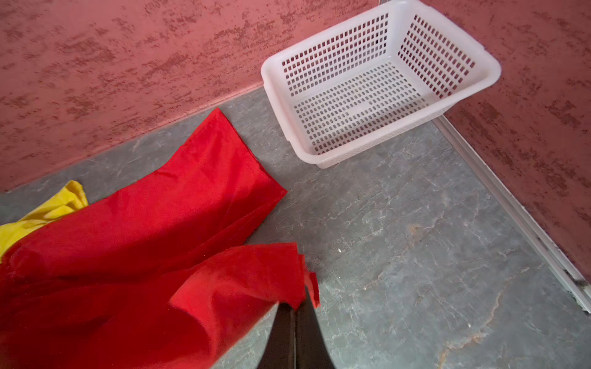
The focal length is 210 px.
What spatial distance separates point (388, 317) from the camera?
311 millimetres

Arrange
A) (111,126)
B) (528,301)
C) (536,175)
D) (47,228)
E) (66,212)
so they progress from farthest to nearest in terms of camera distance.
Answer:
(111,126) > (66,212) > (47,228) > (536,175) > (528,301)

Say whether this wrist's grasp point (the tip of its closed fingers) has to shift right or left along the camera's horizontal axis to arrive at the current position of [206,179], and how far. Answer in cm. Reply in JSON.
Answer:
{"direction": "left", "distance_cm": 19.1}

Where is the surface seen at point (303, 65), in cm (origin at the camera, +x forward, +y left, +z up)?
(46.0, -2.8, 23.7)

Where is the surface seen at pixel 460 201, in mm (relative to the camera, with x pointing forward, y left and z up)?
(355, -290, -35)

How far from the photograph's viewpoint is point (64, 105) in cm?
48.2

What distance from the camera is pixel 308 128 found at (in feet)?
1.561

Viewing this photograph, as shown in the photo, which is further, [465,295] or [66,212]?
[66,212]

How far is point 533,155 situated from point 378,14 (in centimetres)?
36.7

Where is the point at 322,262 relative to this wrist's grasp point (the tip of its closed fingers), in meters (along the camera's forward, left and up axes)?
(0.266, -0.055, -0.083)

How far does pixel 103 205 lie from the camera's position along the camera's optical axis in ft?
1.546

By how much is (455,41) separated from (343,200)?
329mm

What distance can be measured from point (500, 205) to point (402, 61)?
33.7 cm

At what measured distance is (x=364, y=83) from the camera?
1.605 feet

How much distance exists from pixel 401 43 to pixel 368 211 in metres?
0.370

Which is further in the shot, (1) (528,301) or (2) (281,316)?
(1) (528,301)

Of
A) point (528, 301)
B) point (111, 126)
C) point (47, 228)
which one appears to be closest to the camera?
point (528, 301)

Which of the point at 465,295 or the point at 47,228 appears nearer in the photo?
the point at 465,295

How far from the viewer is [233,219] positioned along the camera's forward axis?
0.423 metres

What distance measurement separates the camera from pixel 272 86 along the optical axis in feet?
1.339

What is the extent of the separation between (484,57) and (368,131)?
0.668 feet

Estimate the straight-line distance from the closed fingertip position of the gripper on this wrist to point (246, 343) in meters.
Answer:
0.315

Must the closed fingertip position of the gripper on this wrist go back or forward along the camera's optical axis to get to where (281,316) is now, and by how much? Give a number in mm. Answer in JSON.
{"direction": "back", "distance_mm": 20}

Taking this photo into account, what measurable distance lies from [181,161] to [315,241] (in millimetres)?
360

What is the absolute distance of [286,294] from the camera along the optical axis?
85 millimetres

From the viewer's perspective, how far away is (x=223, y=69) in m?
0.525

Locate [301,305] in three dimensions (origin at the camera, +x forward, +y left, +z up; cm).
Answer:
(7.9, -0.4, -4.5)
